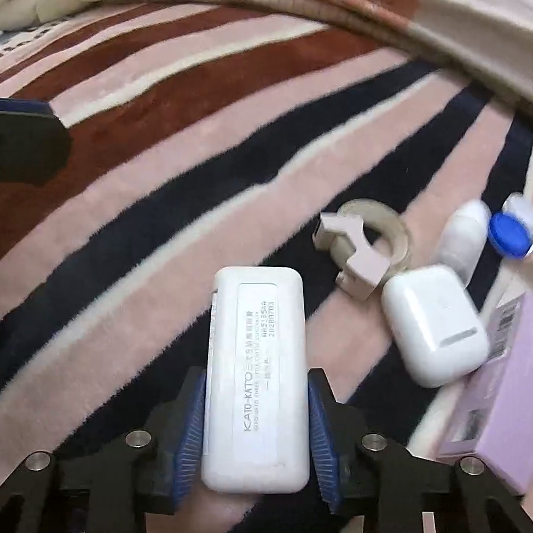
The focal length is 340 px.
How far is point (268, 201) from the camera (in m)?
0.169
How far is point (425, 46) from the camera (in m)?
0.280
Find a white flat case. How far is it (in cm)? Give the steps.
Pixel: (256, 384)
Opposite edges: (206, 380), (307, 380)
Size in the image = 307 - 206 = 101 px
Real size ≈ 3.4 cm
Distance = focal length × real size / size in the image = 340 × 3.4 / 101 = 11.4 cm
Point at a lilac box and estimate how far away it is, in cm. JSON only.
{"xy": [520, 389], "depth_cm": 9.7}
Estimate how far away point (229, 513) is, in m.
0.101
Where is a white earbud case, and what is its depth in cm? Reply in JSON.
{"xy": [433, 324], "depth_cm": 12.3}
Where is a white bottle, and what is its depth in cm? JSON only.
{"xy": [463, 236], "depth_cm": 14.5}
